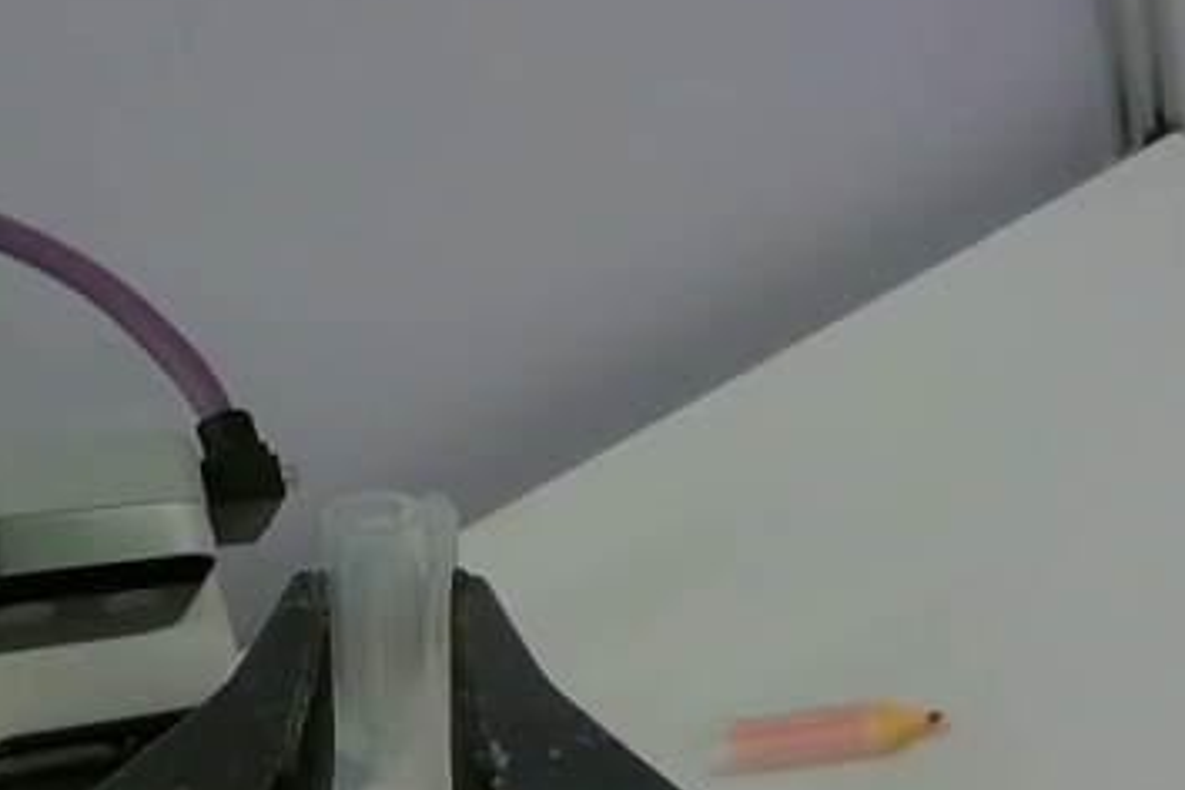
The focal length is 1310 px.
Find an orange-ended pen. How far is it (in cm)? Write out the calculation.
Pixel: (865, 728)
Edges: (721, 750), (943, 718)
Apparent size = √((943 - 721)² + (750 - 718)²) = 224 px
Real size ≈ 9.2 cm
Depth = focal length × real size / apparent size = 1310 × 9.2 / 224 = 53.8 cm
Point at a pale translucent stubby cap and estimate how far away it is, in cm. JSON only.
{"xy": [389, 543], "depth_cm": 14.0}
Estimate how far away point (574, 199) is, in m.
0.776
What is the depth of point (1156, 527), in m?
0.583
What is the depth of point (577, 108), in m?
0.750
